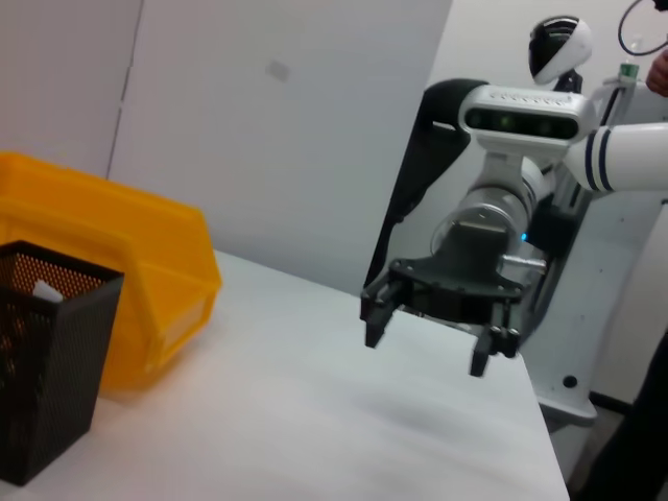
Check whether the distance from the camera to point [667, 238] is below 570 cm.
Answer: yes
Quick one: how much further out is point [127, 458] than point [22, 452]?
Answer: around 5.4 cm
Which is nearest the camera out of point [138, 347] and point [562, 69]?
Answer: point [138, 347]
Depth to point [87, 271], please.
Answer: around 39.3 cm
